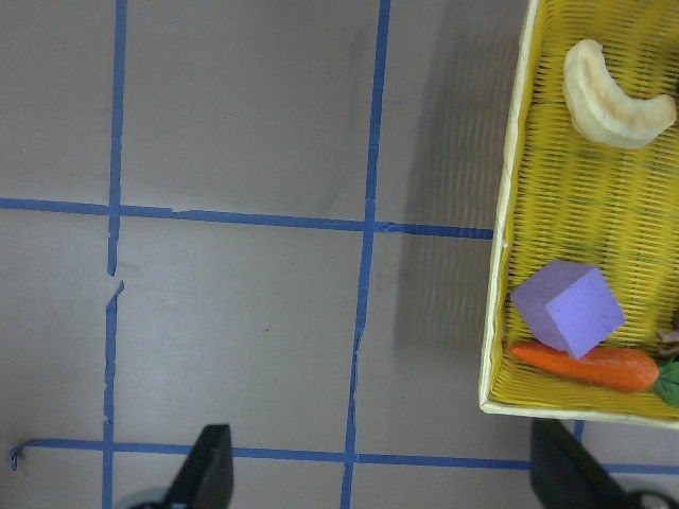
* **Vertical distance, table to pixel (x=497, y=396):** 6.8 cm
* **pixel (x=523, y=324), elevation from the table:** 1.7 cm
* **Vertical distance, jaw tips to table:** 32.5 cm
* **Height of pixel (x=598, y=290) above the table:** 7.2 cm
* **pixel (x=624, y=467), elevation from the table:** 0.0 cm
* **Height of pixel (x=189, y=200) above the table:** 0.0 cm
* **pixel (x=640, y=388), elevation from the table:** 4.1 cm
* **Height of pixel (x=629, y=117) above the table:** 4.5 cm
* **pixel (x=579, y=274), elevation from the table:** 6.6 cm
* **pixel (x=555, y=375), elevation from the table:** 2.5 cm
